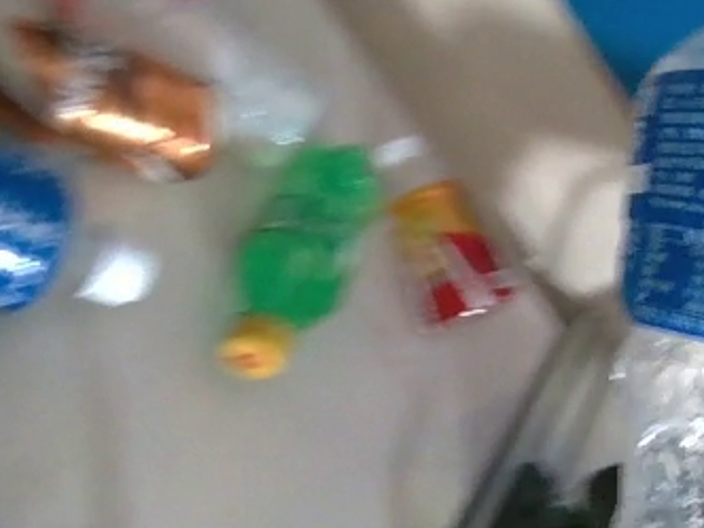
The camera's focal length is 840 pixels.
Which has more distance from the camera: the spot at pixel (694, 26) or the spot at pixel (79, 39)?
The more distant is the spot at pixel (694, 26).
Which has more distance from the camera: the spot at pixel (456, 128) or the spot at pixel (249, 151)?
The more distant is the spot at pixel (456, 128).
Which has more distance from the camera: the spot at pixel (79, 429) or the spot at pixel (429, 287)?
The more distant is the spot at pixel (429, 287).
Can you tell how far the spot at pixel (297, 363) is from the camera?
Roughly 46.8 cm from the viewpoint.
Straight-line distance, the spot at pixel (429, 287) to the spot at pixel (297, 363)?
They're about 11.6 cm apart.
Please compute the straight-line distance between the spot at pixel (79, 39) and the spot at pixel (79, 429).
My estimate is 17.4 cm.
